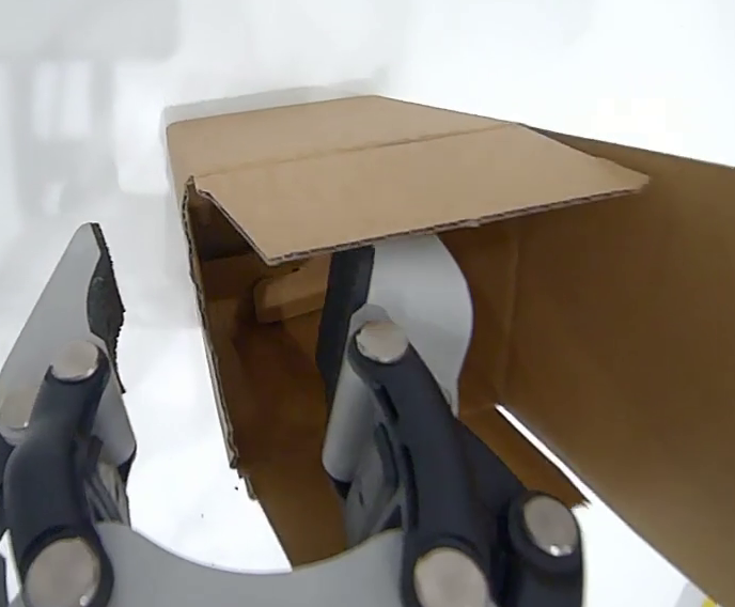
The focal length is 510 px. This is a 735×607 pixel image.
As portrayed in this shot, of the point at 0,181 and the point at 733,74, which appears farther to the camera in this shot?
the point at 733,74

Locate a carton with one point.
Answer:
(566, 285)

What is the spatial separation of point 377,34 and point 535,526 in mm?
172

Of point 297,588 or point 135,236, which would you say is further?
point 135,236

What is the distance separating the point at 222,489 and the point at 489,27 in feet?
0.792

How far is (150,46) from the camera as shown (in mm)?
159

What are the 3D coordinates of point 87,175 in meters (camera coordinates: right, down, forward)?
(-0.102, -0.045, 0.170)

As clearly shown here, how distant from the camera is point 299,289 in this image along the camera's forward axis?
8.04 inches

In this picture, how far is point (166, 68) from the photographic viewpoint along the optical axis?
6.47 inches

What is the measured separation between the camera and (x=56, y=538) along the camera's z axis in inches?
2.37

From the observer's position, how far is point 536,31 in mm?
211

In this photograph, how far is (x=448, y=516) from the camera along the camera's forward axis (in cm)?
7.2

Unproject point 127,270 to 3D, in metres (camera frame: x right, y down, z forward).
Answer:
(-0.095, -0.011, 0.192)

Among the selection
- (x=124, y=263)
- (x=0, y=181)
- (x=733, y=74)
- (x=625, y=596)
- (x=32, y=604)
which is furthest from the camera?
(x=625, y=596)

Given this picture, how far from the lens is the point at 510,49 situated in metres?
0.210

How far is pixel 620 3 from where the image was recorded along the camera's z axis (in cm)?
21.9

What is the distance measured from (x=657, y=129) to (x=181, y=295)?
233 millimetres

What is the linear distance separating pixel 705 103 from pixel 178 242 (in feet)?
0.837
